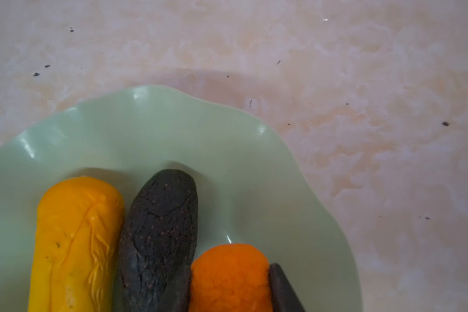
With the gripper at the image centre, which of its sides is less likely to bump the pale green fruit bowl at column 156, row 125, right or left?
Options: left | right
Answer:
right
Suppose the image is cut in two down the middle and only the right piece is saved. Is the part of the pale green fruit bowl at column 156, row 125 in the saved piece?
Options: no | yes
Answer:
no
